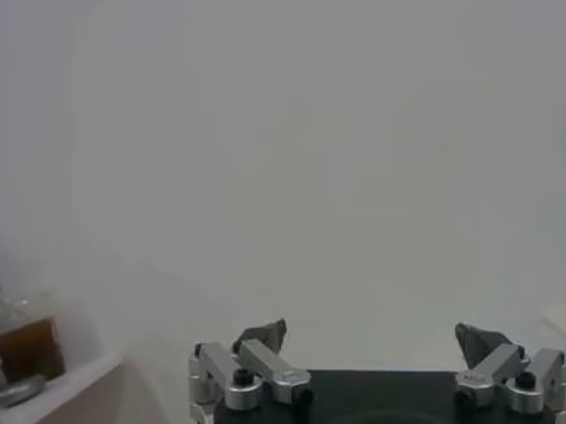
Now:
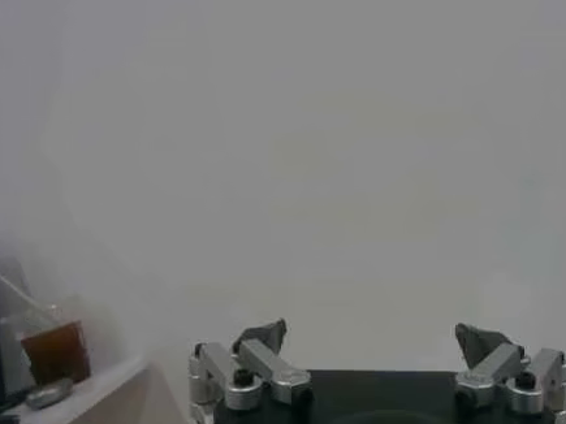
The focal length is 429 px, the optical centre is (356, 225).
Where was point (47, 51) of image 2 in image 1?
[13, 41]
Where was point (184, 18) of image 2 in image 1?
[155, 9]
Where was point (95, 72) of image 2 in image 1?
[64, 63]
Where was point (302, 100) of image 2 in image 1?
[277, 93]
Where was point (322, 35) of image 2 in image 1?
[295, 27]
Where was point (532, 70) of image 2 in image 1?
[505, 63]
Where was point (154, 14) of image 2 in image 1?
[124, 5]
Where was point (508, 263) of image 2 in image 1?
[482, 253]
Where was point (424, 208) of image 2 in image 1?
[400, 200]
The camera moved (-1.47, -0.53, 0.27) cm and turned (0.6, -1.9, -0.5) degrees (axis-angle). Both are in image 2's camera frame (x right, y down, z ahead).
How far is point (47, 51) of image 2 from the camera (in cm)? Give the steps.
Match in image 1: (13, 41)
Lens distortion: small
Corrected for the turn = (13, 41) rotated by (-0.6, 1.9, 0.5) degrees = (39, 48)
Shift in x = 39 - 47 = -8 px, too small to triangulate
Depth ≈ 64.2 cm
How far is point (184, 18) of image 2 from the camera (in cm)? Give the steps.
Match in image 1: (155, 9)
Lens distortion: small
Corrected for the turn = (155, 9) rotated by (-0.6, 1.9, 0.5) degrees = (175, 16)
Shift in x = 175 - 184 = -9 px, too small to triangulate
Depth ≈ 62.7 cm
